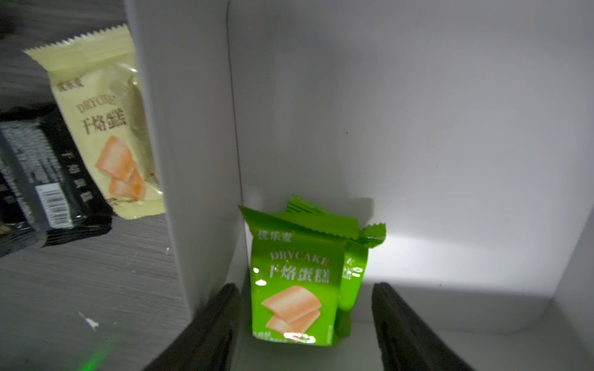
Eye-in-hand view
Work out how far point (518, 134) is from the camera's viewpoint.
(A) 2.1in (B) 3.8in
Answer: (B) 3.8in
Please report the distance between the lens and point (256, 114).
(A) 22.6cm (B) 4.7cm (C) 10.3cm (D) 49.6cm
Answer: (C) 10.3cm
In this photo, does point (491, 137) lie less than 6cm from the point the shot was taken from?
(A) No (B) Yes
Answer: (A) No
